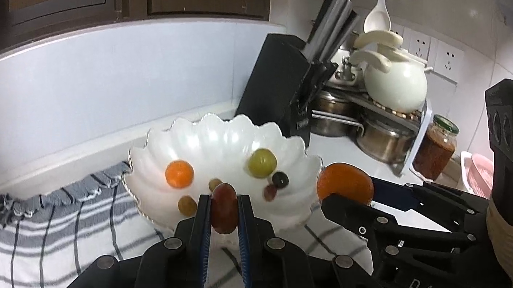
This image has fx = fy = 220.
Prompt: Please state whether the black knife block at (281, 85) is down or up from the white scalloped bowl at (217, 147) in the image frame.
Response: up

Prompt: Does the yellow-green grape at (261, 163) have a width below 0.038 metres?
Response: no

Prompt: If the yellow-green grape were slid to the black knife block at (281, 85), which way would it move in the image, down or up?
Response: up

